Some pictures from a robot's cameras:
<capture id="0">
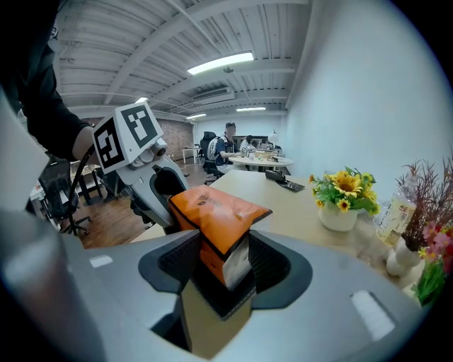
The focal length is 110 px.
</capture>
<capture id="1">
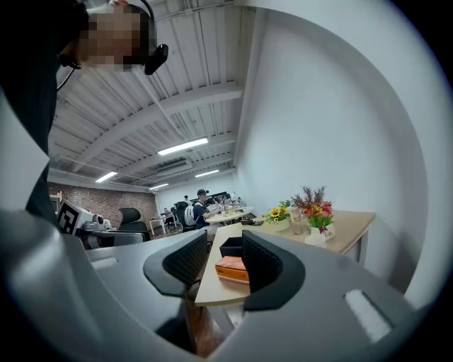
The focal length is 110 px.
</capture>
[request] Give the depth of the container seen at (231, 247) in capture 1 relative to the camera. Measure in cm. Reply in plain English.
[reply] It's about 47.9 cm away.
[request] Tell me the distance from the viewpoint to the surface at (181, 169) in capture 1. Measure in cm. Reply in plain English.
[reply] The depth is 441.6 cm.
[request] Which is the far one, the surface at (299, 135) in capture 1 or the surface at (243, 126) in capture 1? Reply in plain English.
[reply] That's the surface at (243, 126) in capture 1.
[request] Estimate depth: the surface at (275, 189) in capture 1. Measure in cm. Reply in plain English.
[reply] 175.1 cm, roughly.
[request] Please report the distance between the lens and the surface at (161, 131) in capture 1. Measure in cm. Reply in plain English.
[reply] The surface at (161, 131) in capture 1 sits about 237.8 cm away.
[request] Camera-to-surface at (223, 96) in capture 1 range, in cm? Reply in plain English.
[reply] It's roughly 158.9 cm from the lens.
